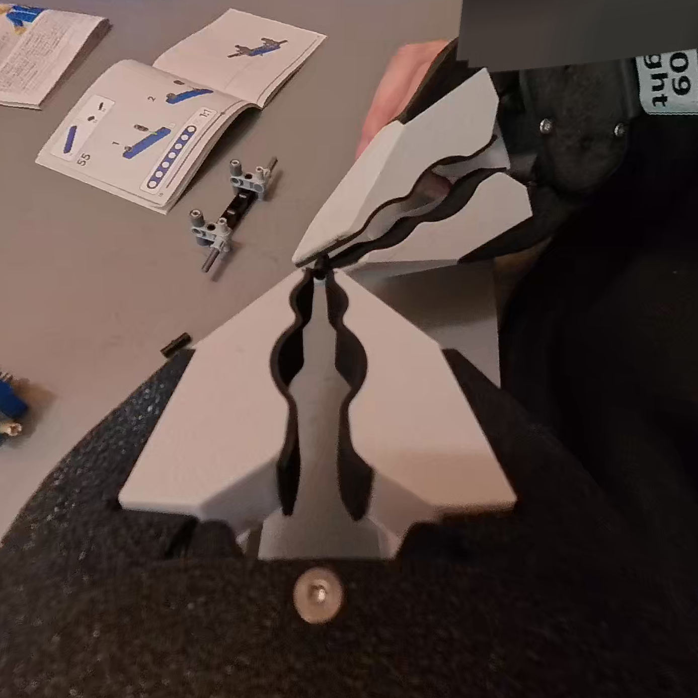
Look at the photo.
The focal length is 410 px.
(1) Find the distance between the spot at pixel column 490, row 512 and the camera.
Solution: 2.7 inches
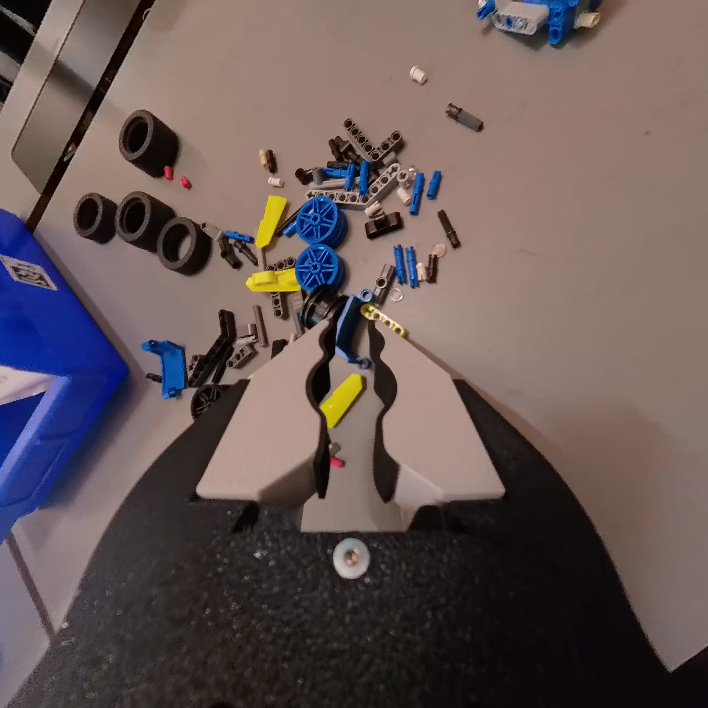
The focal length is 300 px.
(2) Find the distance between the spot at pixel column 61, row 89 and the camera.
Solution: 12.8 inches
